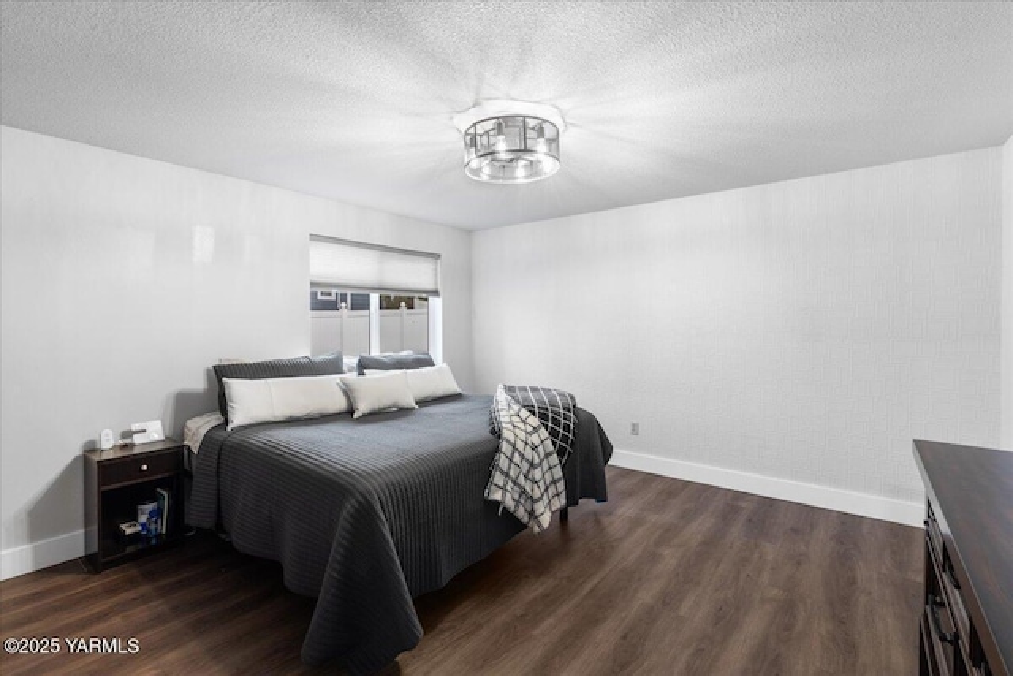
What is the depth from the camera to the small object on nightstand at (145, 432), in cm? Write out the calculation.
Edge pixels: (131, 435), (163, 429)
True size across the line of sight ≈ 20.0 cm
Apparent size = √((163 - 131)² + (435 - 429)²) = 33 px
Focal length ≈ 480 px
Depth = focal length · true size / apparent size = 480 · 20.0 / 33 = 290.9 cm
